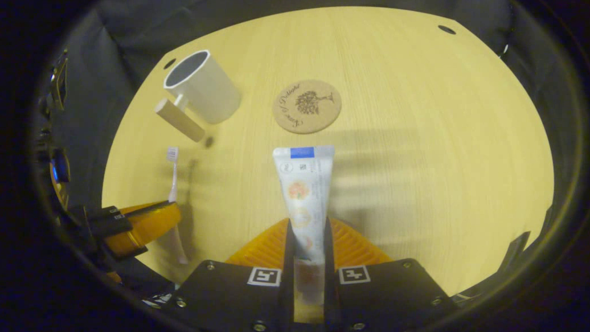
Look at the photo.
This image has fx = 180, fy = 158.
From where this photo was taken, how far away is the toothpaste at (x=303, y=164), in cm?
Estimated at 11.0 cm.
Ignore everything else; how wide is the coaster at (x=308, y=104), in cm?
Looks like 9.2 cm.
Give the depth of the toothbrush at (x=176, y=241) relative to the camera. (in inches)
Looks like 5.8 in.
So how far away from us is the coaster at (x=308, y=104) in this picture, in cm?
About 24.1 cm.
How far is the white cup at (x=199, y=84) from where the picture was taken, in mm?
Estimated at 182 mm.
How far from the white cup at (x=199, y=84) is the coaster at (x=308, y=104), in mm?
That's roughly 145 mm.
